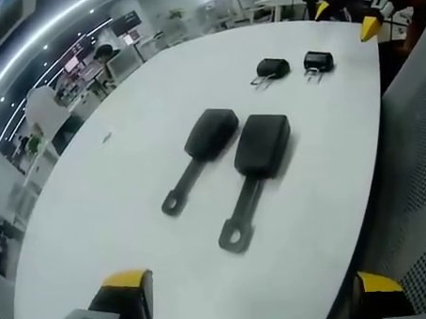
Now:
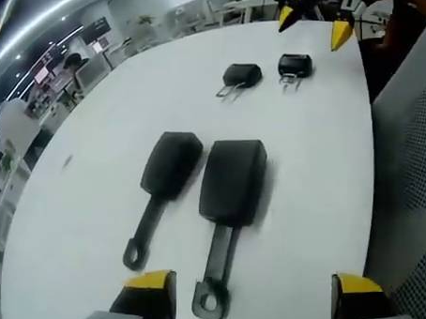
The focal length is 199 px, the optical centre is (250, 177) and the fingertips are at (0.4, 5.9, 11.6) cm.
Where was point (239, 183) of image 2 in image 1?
[268, 146]
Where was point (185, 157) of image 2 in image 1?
[223, 128]
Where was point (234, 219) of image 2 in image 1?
[261, 172]
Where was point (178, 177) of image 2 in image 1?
[217, 143]
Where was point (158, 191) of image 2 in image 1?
[200, 153]
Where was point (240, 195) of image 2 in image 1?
[268, 154]
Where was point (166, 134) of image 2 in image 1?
[208, 110]
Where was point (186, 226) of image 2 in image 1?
[219, 182]
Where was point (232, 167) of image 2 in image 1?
[262, 134]
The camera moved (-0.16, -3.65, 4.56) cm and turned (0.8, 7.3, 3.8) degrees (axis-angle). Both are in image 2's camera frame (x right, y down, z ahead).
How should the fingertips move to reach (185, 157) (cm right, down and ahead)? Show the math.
Same point in image 1: (223, 128)
Lens distortion: small
With the camera's turn undone = (223, 128) rotated by (-0.8, -7.3, -3.8) degrees = (194, 132)
Shift in y = 132 - 157 = -25 px
Pixels from centre = 132 - 177 = -45 px
Depth = (focal length * move down - pixels from centre * move ahead) / shift = (199 * (-3.65) - (-45) * 4.56) / (-25) = (-726.35 - (-205.2)) / (-25) = -521.15 / (-25) = 20.8 cm
Right of the camera ~ -7.1 cm
Down from the camera ~ -2.3 cm
Offset = (right, down, depth) - fingertips = (-7.1, -2.3, 20.8) - (0.4, 5.9, 11.6) = (-7.5, -8.2, 9.2) cm
Between the fingers? no
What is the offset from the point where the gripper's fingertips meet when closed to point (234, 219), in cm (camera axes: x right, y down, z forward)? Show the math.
Same point in image 1: (261, 172)
Lens distortion: small
With the camera's turn undone = (261, 172) rotated by (-0.8, -7.3, -3.8) degrees = (235, 175)
Shift in y = 175 - 219 = -44 px
Pixels from centre = 175 - 177 = -2 px
Depth = (focal length * move down - pixels from centre * move ahead) / shift = (199 * (-3.65) - (-2) * 4.56) / (-44) = (-726.35 - (-9.12)) / (-44) = -717.23 / (-44) = 16.3 cm
Right of the camera = (x - centre x) * depth / focal length = (234 - 250) * 16.3 / 199 = -1.3 cm
Down from the camera = (y - centre y) * depth / focal length = (219 - 177) * 16.3 / 199 = 3.4 cm
Offset = (right, down, depth) - fingertips = (-1.3, 3.4, 16.3) - (0.4, 5.9, 11.6) = (-1.7, -2.5, 4.7) cm
Between the fingers? no
